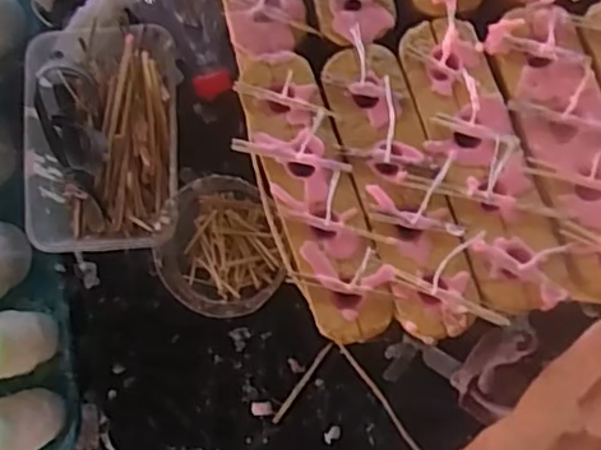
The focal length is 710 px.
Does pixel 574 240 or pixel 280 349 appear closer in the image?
pixel 574 240

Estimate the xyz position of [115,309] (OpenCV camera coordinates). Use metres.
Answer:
(-0.159, 0.072, 0.604)

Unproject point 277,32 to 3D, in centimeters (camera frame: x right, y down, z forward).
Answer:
(-1.3, -10.6, 39.3)

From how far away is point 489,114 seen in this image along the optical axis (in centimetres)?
38.4

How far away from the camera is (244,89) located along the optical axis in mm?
390

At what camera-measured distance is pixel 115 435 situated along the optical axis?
0.596 m

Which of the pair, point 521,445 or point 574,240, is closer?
point 521,445

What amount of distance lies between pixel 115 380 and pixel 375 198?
1.074ft

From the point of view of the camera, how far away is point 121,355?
603 millimetres

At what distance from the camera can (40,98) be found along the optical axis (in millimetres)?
544

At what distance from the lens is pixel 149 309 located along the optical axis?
60.1 cm

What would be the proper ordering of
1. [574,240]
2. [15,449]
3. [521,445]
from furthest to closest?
1. [15,449]
2. [574,240]
3. [521,445]

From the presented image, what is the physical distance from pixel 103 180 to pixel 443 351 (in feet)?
0.993

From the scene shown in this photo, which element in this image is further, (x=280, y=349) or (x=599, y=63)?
(x=280, y=349)

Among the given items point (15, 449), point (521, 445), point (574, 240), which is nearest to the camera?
point (521, 445)

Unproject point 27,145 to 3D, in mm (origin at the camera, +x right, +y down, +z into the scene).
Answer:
(-209, -61, 534)

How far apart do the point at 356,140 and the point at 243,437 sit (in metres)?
0.315

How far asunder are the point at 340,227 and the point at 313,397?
250mm

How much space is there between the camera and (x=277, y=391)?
590mm

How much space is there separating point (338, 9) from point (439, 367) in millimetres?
314

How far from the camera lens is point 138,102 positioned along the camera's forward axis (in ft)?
1.759

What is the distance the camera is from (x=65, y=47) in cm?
55.6

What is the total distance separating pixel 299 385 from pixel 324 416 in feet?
0.107
